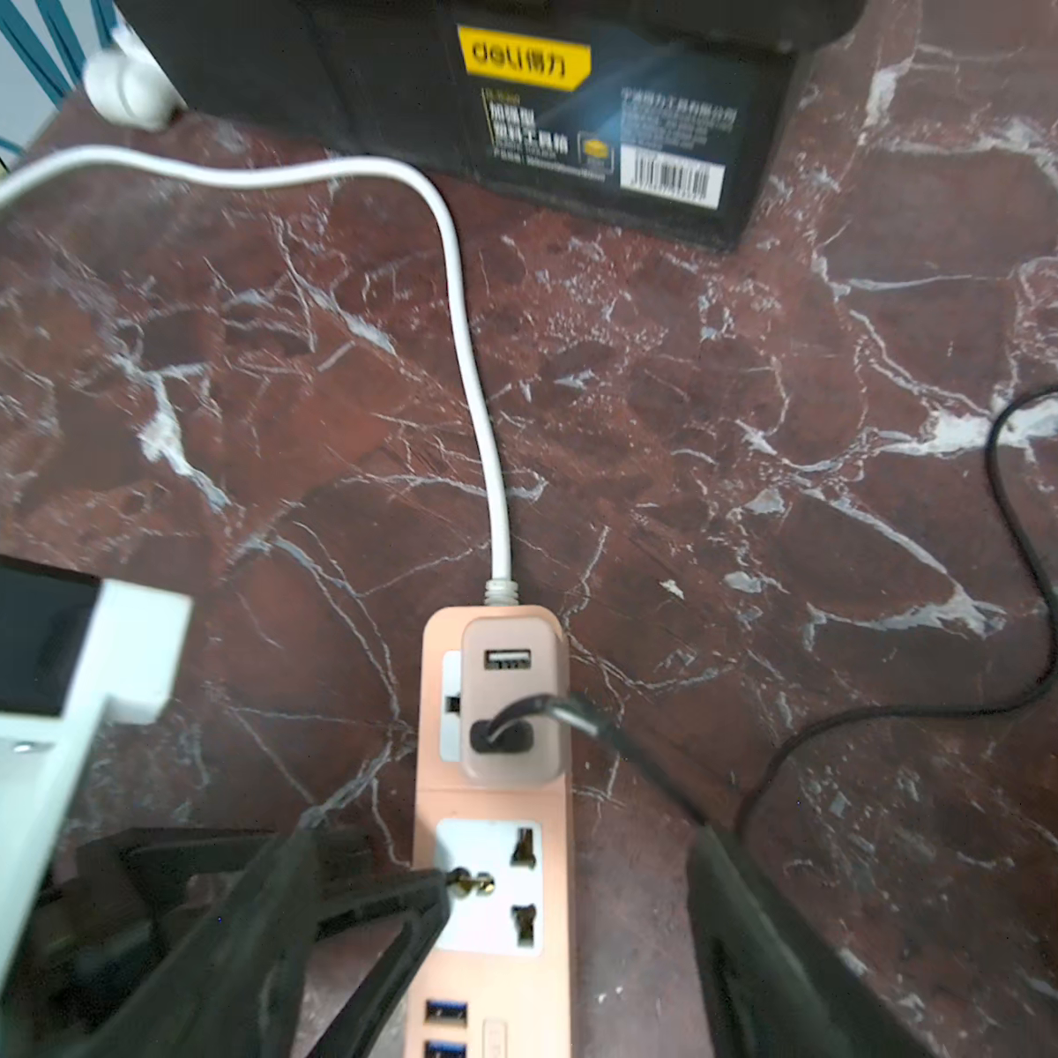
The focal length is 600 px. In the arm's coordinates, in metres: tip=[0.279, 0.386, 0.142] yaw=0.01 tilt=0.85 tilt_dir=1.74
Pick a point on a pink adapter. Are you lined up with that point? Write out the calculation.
Pink adapter: pixel (506, 690)
Going straight down, the gripper lands at: (555, 819)
Error right in the picture ~ -0.008 m
Error up in the picture ~ 0.030 m
Picture right, in the arm's axes = (cos(yaw), sin(yaw)) = (cos(0.01), sin(0.01)) = (1.000, 0.010)
Picture up, in the arm's axes = (-sin(yaw), cos(yaw)) = (-0.010, 1.000)
Move = error right * picture right + error up * picture up = -0.008 * (1.000, 0.010) + 0.030 * (-0.010, 1.000) = (-0.008, 0.030) m
Target = tip + move = (0.279, 0.386) + (-0.008, 0.030) = (0.271, 0.416) m
Length of the move = sqrt((-0.008)**2 + 0.030**2) = 0.031 m
Lined up (within 0.02 m)? 0.031 >= 0.02, so no
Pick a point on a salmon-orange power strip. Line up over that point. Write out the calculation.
Salmon-orange power strip: pixel (493, 970)
Going straight down, the gripper lands at: (555, 819)
Error right in the picture ~ -0.019 m
Error up in the picture ~ -0.039 m
Picture right, in the arm's axes = (cos(yaw), sin(yaw)) = (cos(0.01), sin(0.01)) = (1.000, 0.010)
Picture up, in the arm's axes = (-sin(yaw), cos(yaw)) = (-0.010, 1.000)
Move = error right * picture right + error up * picture up = -0.019 * (1.000, 0.010) + (-0.039) * (-0.010, 1.000) = (-0.019, -0.039) m
Target = tip + move = (0.279, 0.386) + (-0.019, -0.039) = (0.260, 0.347) m
Length of the move = sqrt((-0.019)**2 + (-0.039)**2) = 0.043 m
Already lined up (within 0.02 m)? 0.043 >= 0.02, so no
